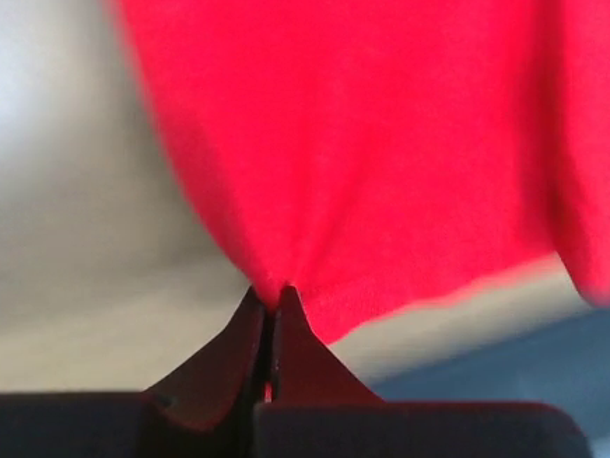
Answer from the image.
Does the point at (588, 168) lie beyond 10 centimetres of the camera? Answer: yes
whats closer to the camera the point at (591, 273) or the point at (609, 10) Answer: the point at (609, 10)
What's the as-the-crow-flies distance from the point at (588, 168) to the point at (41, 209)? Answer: 15.5 centimetres
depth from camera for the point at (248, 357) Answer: 9.4 centimetres
